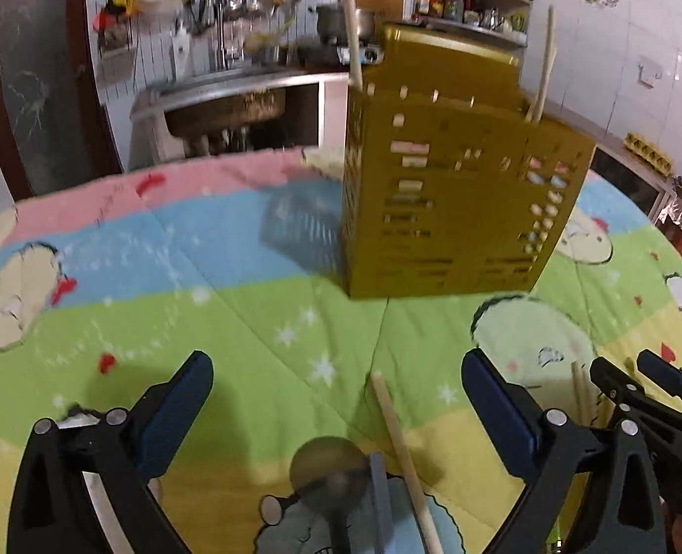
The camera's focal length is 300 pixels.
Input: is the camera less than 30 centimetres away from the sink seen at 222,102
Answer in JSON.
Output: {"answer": false}
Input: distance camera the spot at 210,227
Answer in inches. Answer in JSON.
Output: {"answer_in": 9.3}
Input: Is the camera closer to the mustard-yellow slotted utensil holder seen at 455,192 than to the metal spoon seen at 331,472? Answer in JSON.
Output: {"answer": false}
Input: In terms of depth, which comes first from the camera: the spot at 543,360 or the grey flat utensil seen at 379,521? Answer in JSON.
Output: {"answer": "grey flat utensil seen at 379,521"}
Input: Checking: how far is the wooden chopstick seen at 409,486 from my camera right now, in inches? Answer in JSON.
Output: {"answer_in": 4.6}
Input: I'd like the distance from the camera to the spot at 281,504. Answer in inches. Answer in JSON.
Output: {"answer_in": 4.4}
